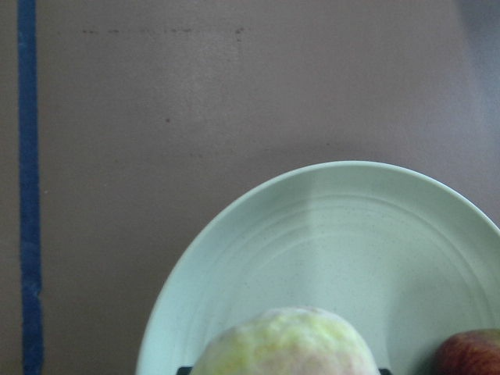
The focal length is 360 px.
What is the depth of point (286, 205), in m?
0.20
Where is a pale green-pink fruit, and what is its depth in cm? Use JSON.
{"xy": [289, 340], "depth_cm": 13.1}
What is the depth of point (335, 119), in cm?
23.5
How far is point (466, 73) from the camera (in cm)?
25.9
